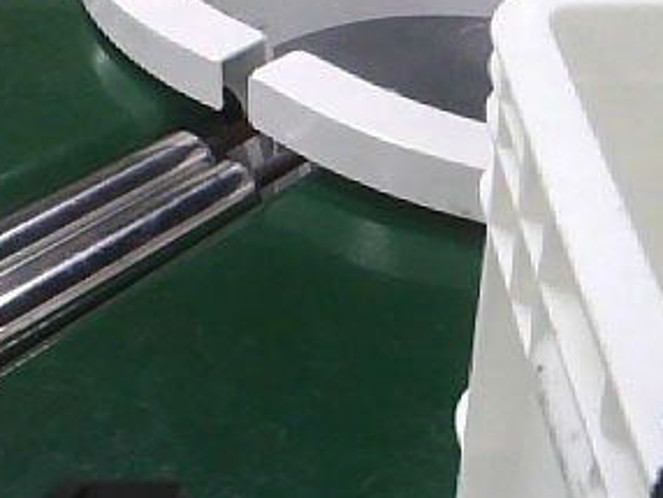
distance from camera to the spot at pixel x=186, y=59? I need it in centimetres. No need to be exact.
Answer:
About 62 cm from the camera.
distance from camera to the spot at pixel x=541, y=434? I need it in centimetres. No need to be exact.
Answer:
About 32 cm from the camera.
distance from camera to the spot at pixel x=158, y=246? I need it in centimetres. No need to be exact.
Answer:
About 55 cm from the camera.
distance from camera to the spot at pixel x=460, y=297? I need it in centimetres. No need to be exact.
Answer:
About 52 cm from the camera.
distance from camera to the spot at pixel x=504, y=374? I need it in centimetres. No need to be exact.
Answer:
About 32 cm from the camera.
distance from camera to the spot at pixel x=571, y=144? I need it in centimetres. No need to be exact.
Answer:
About 23 cm from the camera.
